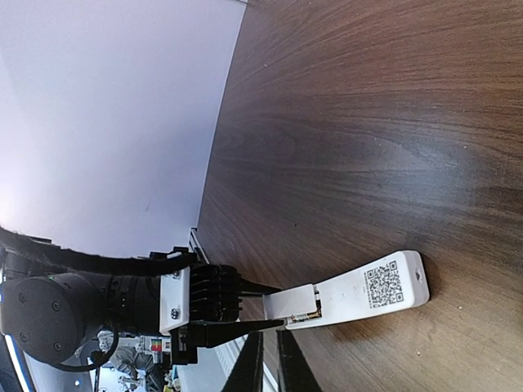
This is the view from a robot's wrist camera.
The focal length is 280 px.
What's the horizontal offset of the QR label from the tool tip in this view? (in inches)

3 in right

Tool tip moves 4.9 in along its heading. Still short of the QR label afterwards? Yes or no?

No

